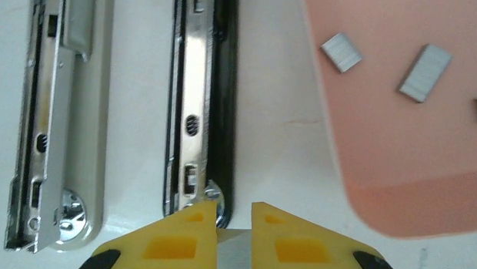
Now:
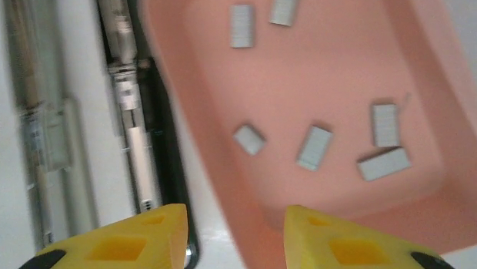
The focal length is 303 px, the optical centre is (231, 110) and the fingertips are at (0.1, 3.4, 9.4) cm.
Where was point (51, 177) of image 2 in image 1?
[61, 55]
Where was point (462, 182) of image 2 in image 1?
out of view
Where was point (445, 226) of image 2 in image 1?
out of view
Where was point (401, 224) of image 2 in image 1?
out of view
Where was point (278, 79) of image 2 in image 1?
out of view
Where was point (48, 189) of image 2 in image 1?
[54, 72]
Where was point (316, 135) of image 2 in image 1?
[431, 55]
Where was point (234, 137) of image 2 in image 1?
[324, 47]
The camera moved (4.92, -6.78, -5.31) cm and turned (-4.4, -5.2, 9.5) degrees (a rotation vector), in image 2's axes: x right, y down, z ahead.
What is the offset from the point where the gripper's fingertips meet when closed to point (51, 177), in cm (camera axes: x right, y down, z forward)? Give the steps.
Same point in image 1: (61, 55)
Lens distortion: small
Corrected for the turn = (61, 55) rotated by (4.4, 5.2, -9.5) degrees = (85, 60)
Parallax in y = 60 - 177 = -117 px
Pixels from centre = 60 - 110 = -50 px
Depth = (focal length × move down - pixels from centre × move ahead) / parallax = (303 × (-6.78) - (-50) × (-5.31)) / (-117) = (-2054.34 - 265.5) / (-117) = -2319.84 / (-117) = 19.8 cm
Right of the camera = (x - centre x) × depth / focal length = (51 - 231) × 19.8 / 303 = -11.8 cm
Down from the camera = (y - centre y) × depth / focal length = (177 - 110) × 19.8 / 303 = 4.4 cm
From the fingertips = (right, down, depth) - fingertips = (-11.8, 4.4, 19.8) - (0.1, 3.4, 9.4) = (-11.9, 1.0, 10.4) cm
Between the fingers? no
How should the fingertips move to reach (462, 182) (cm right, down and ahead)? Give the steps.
Same point in image 1: out of view, so can't triangulate
Estimated depth ≈ 16.9 cm
Right of the camera ≈ 13.1 cm
Down from the camera ≈ 4.1 cm
From the fingertips = (right, down, depth) - fingertips = (13.1, 4.1, 16.9) - (0.1, 3.4, 9.4) = (13.0, 0.7, 7.5) cm
Between the fingers? no
